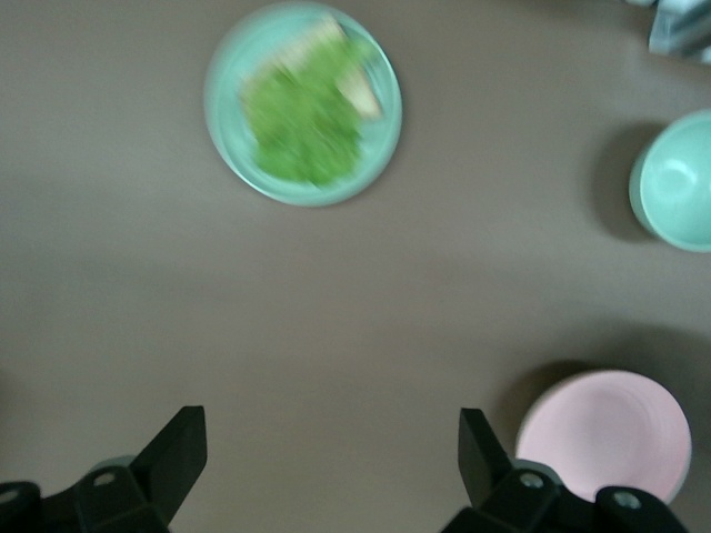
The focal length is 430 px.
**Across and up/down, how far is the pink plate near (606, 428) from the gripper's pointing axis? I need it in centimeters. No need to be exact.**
right by 28 cm, then down by 13 cm

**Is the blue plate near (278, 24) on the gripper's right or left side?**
left

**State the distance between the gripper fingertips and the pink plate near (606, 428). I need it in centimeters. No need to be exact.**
42 cm

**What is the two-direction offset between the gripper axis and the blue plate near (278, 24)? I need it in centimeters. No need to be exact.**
left by 7 cm, then up by 29 cm

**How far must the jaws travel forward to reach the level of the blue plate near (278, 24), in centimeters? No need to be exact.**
30 cm

